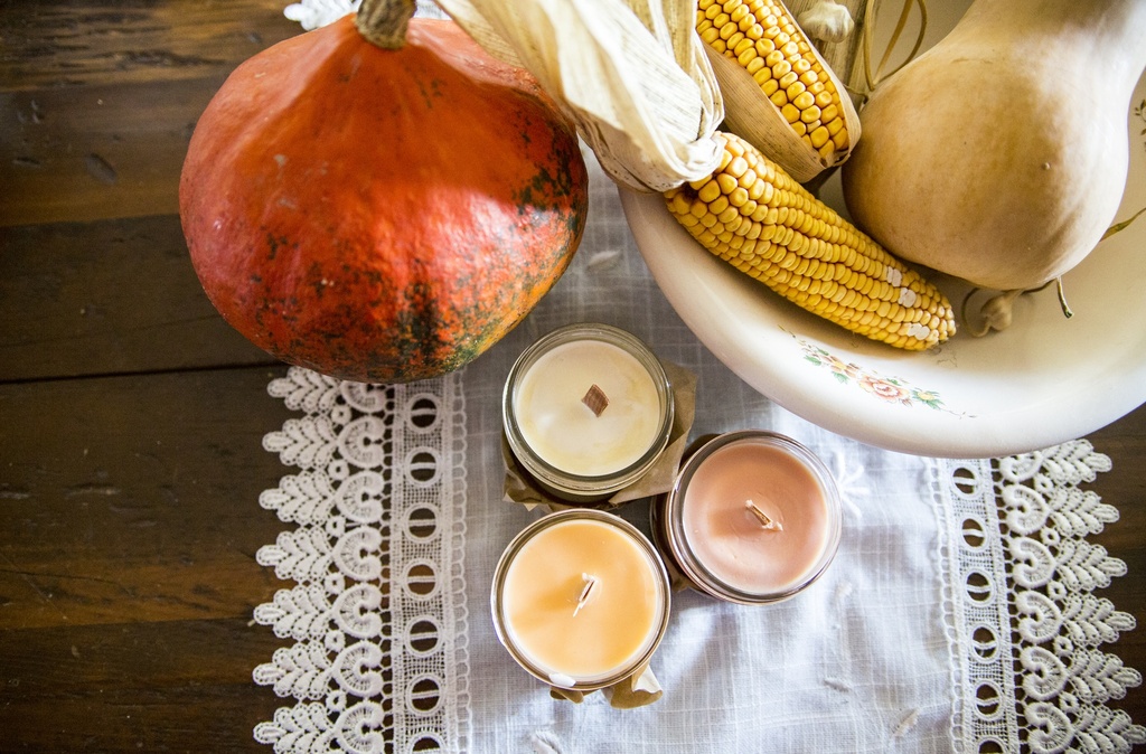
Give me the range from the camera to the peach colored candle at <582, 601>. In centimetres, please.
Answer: 40.0 centimetres
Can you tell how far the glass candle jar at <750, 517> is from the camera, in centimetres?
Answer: 42.1 centimetres
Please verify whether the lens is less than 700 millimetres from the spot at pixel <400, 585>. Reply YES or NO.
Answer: YES
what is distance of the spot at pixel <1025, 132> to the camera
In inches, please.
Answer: 13.8 inches
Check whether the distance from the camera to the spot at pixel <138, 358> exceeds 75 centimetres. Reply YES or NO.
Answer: NO
